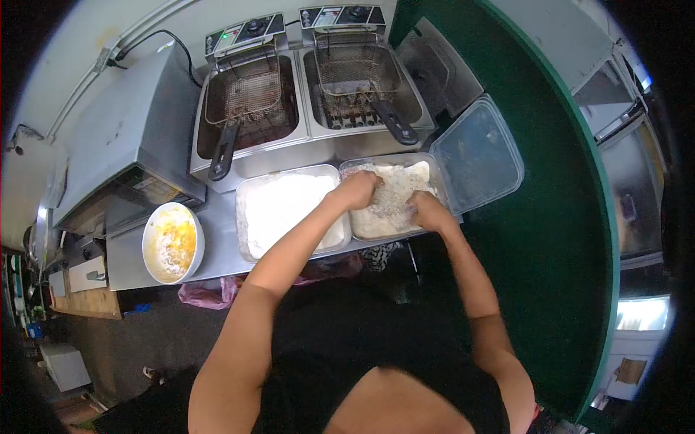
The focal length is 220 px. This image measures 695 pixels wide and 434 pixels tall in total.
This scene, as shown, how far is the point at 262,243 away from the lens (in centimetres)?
48.6

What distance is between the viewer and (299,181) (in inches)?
20.13

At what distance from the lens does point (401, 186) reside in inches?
20.63

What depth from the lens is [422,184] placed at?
535 millimetres

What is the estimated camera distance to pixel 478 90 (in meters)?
0.342

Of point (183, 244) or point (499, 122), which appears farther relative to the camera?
point (183, 244)

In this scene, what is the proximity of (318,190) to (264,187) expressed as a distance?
0.132 m

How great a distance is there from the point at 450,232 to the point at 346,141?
0.333m

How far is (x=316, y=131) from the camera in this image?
40.4 centimetres

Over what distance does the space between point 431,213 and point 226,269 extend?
48.6 centimetres

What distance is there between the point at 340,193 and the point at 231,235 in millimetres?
318

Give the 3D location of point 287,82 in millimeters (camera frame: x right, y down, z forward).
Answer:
(-142, -379, 498)

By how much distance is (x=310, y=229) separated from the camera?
1.160 feet

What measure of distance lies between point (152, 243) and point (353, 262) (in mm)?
617

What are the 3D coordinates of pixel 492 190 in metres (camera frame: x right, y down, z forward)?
(0.323, -0.070, 0.388)

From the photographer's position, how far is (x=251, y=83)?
0.484m

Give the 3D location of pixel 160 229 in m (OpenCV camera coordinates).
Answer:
(-0.493, 0.017, 0.463)

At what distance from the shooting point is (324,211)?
0.367 metres

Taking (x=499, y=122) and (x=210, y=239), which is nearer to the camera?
(x=499, y=122)

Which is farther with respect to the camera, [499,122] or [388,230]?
[388,230]

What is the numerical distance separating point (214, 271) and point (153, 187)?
259mm
